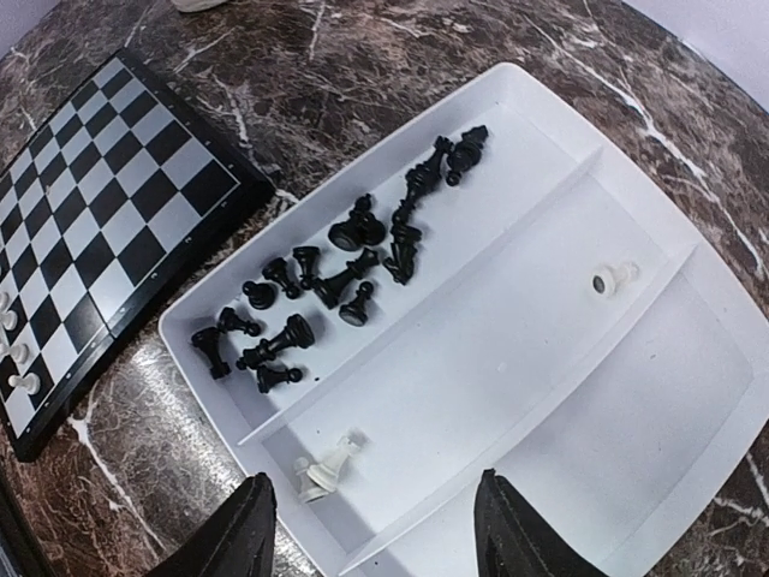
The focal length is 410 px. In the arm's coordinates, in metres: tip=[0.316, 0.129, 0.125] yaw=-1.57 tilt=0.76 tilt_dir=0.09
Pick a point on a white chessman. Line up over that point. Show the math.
White chessman: pixel (325, 474)
Where the gripper would land: (395, 456)
Gap right in the picture ≈ -0.035 m
Gap up in the picture ≈ -0.008 m
Picture right, in the arm's axes = (cos(yaw), sin(yaw)) = (cos(-1.57), sin(-1.57)) = (0.001, -1.000)
Picture up, in the arm's axes = (-sin(yaw), cos(yaw)) = (1.000, 0.001)
Move = gap right * picture right + gap up * picture up = -0.035 * (0.001, -1.000) + (-0.008) * (1.000, 0.001) = (-0.008, 0.035) m
Target = tip + move = (0.316, 0.129) + (-0.008, 0.035) = (0.308, 0.164) m
Distance to move = sqrt((-0.008)^2 + 0.035^2) = 0.036 m
Lined up to begin with (within 0.02 m)? 0.036 >= 0.02, so no
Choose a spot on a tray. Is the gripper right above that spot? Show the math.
Tray: pixel (618, 408)
Where the gripper would land: (395, 456)
Gap right in the picture ≈ 0.124 m
Gap up in the picture ≈ 0.017 m
Picture right, in the arm's axes = (cos(yaw), sin(yaw)) = (cos(-1.57), sin(-1.57)) = (0.001, -1.000)
Picture up, in the arm's axes = (-sin(yaw), cos(yaw)) = (1.000, 0.001)
Move = gap right * picture right + gap up * picture up = 0.124 * (0.001, -1.000) + 0.017 * (1.000, 0.001) = (0.017, -0.124) m
Target = tip + move = (0.316, 0.129) + (0.017, -0.124) = (0.333, 0.005) m
Distance to move = sqrt(0.017^2 + (-0.124)^2) = 0.125 m
Lined up (within 0.02 m)? 0.125 >= 0.02, so no
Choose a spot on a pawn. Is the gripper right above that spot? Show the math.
Pawn: pixel (353, 315)
Where the gripper would land: (395, 456)
Gap right in the picture ≈ -0.020 m
Gap up in the picture ≈ 0.073 m
Picture right, in the arm's axes = (cos(yaw), sin(yaw)) = (cos(-1.57), sin(-1.57)) = (0.001, -1.000)
Picture up, in the arm's axes = (-sin(yaw), cos(yaw)) = (1.000, 0.001)
Move = gap right * picture right + gap up * picture up = -0.020 * (0.001, -1.000) + 0.073 * (1.000, 0.001) = (0.073, 0.020) m
Target = tip + move = (0.316, 0.129) + (0.073, 0.020) = (0.389, 0.149) m
Distance to move = sqrt(0.073^2 + 0.020^2) = 0.076 m
Lined up (within 0.02 m)? 0.076 >= 0.02, so no
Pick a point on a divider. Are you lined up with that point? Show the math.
Divider: pixel (596, 351)
Where the gripper would land: (395, 456)
Gap right in the picture ≈ 0.111 m
Gap up in the picture ≈ 0.050 m
Picture right, in the arm's axes = (cos(yaw), sin(yaw)) = (cos(-1.57), sin(-1.57)) = (0.001, -1.000)
Picture up, in the arm's axes = (-sin(yaw), cos(yaw)) = (1.000, 0.001)
Move = gap right * picture right + gap up * picture up = 0.111 * (0.001, -1.000) + 0.050 * (1.000, 0.001) = (0.050, -0.111) m
Target = tip + move = (0.316, 0.129) + (0.050, -0.111) = (0.366, 0.018) m
Distance to move = sqrt(0.050^2 + (-0.111)^2) = 0.122 m
Lined up (within 0.02 m)? 0.122 >= 0.02, so no
